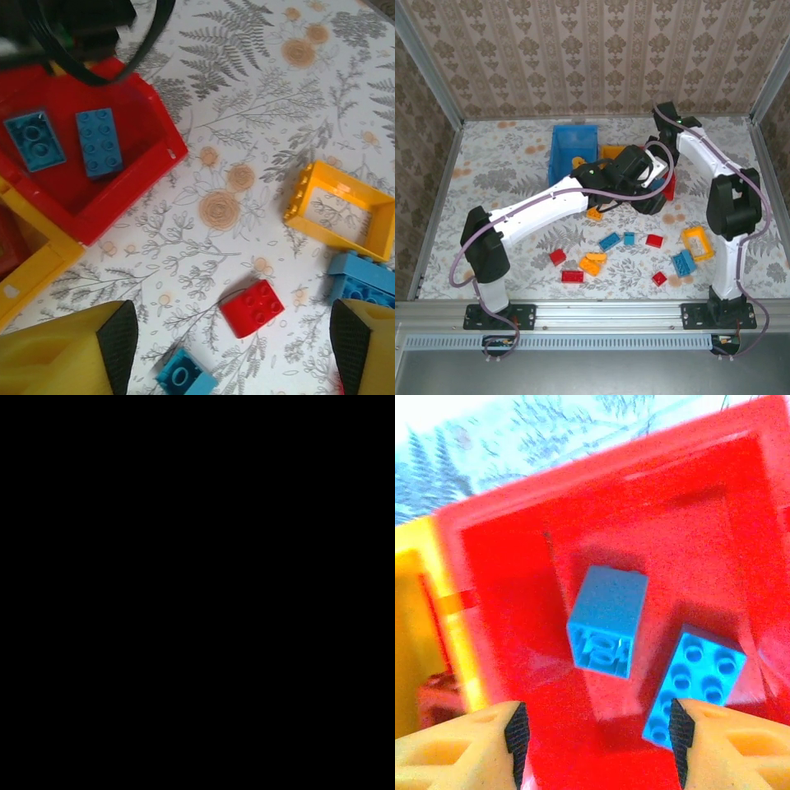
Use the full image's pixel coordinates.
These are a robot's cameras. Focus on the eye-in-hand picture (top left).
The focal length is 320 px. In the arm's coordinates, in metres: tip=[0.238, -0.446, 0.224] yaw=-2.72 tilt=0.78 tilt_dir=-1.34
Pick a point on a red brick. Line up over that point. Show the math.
Red brick: at (252, 307)
Where the gripper would land: (190, 306)
Gap right in the picture ≈ 0.052 m
Gap up in the picture ≈ -0.002 m
Picture right, in the arm's axes = (cos(yaw), sin(yaw)) = (cos(-2.72), sin(-2.72)) = (-0.912, -0.409)
Picture up, in the arm's axes = (-sin(yaw), cos(yaw)) = (0.409, -0.912)
Move = gap right × picture right + gap up × picture up = 0.052 × (-0.912, -0.409) + (-0.002) × (0.409, -0.912) = (-0.048, -0.019) m
Target = tip + move = (0.238, -0.446) + (-0.048, -0.019) = (0.190, -0.465) m
Distance to move = √((-0.048)² + (-0.019)²) = 0.052 m
Lined up before moving (within 0.02 m)? 0.052 ≥ 0.02, so no
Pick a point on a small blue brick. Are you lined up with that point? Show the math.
Small blue brick: at (185, 375)
Where the gripper would land: (190, 306)
Gap right in the picture ≈ -0.004 m
Gap up in the picture ≈ -0.052 m
Picture right, in the arm's axes = (cos(yaw), sin(yaw)) = (cos(-2.72), sin(-2.72)) = (-0.912, -0.409)
Picture up, in the arm's axes = (-sin(yaw), cos(yaw)) = (0.409, -0.912)
Move = gap right × picture right + gap up × picture up = -0.004 × (-0.912, -0.409) + (-0.052) × (0.409, -0.912) = (-0.018, 0.049) m
Target = tip + move = (0.238, -0.446) + (-0.018, 0.049) = (0.220, -0.397) m
Distance to move = √((-0.018)² + 0.049²) = 0.052 m
Lined up (within 0.02 m)? 0.052 ≥ 0.02, so no
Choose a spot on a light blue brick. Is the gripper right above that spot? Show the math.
Light blue brick: at (367, 284)
Where the gripper would land: (190, 306)
Gap right in the picture ≈ 0.159 m
Gap up in the picture ≈ 0.017 m
Picture right, in the arm's axes = (cos(yaw), sin(yaw)) = (cos(-2.72), sin(-2.72)) = (-0.912, -0.409)
Picture up, in the arm's axes = (-sin(yaw), cos(yaw)) = (0.409, -0.912)
Move = gap right × picture right + gap up × picture up = 0.159 × (-0.912, -0.409) + 0.017 × (0.409, -0.912) = (-0.138, -0.081) m
Target = tip + move = (0.238, -0.446) + (-0.138, -0.081) = (0.100, -0.527) m
Distance to move = √((-0.138)² + (-0.081)²) = 0.160 m
Lined up (within 0.02 m)? 0.160 ≥ 0.02, so no
